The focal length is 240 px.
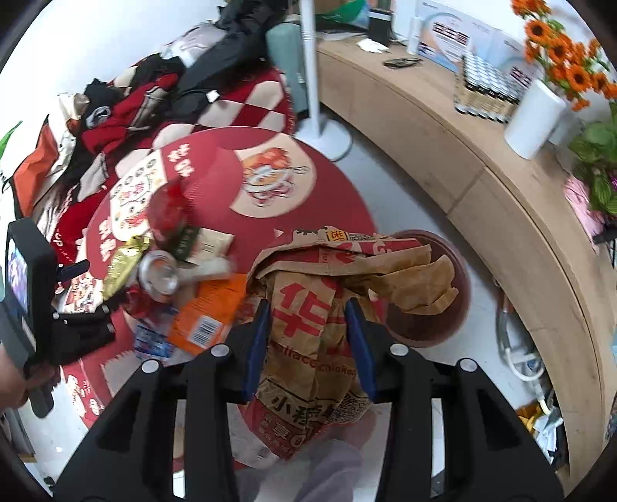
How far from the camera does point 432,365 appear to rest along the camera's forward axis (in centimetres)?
6.9

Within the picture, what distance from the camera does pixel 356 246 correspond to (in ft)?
0.417

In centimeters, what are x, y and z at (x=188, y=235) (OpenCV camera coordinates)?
(-17.4, -1.6, 31.2)

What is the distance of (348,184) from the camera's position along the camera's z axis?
13.39 inches

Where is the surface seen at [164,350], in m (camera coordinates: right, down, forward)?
(-0.183, 0.129, 0.238)

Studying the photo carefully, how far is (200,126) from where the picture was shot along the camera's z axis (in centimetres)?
65.6

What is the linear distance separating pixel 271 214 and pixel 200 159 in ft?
0.634

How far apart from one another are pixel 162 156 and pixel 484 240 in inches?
30.53

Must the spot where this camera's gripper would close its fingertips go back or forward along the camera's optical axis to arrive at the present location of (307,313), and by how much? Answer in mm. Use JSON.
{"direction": "back", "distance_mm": 18}

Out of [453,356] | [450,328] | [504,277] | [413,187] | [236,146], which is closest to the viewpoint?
[236,146]

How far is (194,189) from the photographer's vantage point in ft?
1.165

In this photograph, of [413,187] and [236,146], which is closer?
[236,146]

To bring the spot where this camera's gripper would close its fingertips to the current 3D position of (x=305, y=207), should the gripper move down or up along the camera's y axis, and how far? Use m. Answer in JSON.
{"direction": "up", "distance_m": 0.092}

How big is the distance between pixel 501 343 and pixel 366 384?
33.90 inches

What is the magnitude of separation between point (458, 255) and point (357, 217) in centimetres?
33.3

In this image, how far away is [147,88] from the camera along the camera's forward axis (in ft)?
1.663

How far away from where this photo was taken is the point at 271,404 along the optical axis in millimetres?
101

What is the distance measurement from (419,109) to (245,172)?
16.74 inches

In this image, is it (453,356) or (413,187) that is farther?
(413,187)

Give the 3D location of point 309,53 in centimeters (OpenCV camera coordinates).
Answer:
(0.1, -62.5, 57.7)

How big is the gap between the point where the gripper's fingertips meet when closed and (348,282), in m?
0.027

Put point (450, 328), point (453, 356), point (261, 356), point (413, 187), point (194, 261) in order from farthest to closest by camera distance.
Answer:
point (413, 187)
point (453, 356)
point (450, 328)
point (194, 261)
point (261, 356)

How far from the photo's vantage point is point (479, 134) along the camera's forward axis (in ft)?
1.256

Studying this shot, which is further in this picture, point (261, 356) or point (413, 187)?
point (413, 187)

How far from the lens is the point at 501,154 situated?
1.185 feet

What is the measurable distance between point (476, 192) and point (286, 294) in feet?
1.741

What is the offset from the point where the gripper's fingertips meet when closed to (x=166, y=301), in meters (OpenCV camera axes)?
(-0.171, 0.027, 0.111)
